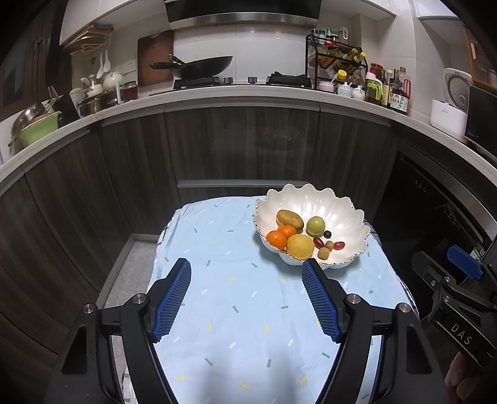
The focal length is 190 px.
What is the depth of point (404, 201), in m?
0.598
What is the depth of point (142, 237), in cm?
102.5
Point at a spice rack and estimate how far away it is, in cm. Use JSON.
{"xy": [313, 53], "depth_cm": 74.0}
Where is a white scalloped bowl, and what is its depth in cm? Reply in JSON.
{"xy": [344, 220], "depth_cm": 46.0}
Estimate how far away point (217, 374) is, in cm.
21.0
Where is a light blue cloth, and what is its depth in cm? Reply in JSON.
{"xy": [247, 312], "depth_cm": 30.7}
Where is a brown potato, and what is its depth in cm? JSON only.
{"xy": [285, 216], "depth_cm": 45.9}
